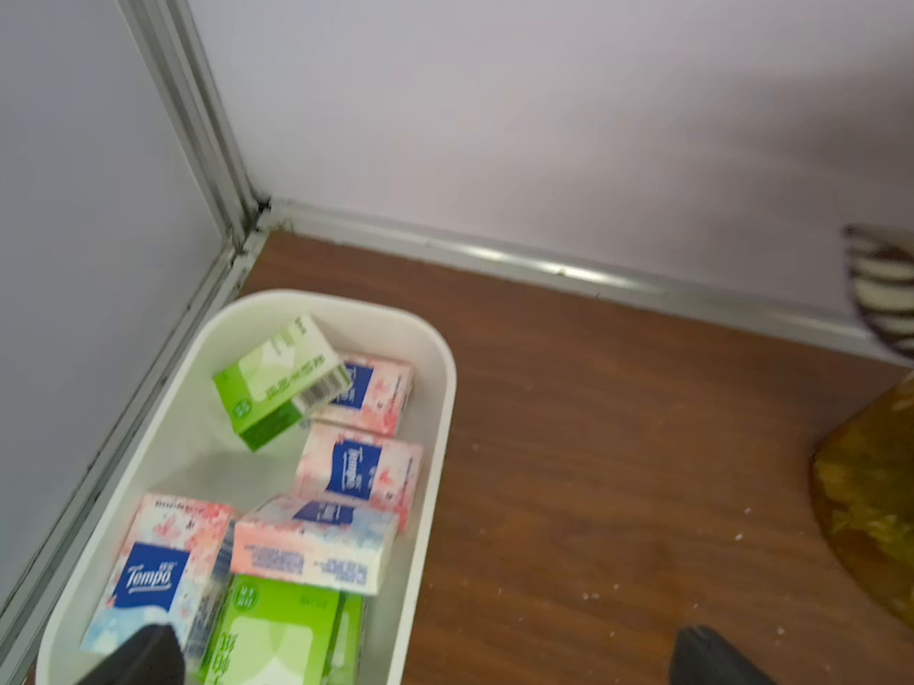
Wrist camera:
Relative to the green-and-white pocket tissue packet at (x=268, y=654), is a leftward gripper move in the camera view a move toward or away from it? Toward
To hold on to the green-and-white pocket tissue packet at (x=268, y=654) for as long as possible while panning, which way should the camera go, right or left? Left
